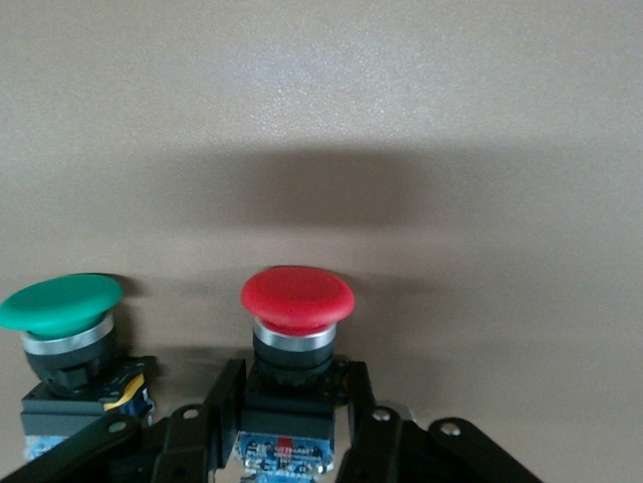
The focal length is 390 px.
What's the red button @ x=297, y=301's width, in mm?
39 mm
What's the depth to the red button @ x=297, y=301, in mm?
131 mm
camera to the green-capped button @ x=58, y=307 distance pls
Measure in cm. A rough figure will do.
13 cm
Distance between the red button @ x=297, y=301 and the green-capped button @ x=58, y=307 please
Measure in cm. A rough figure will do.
8 cm
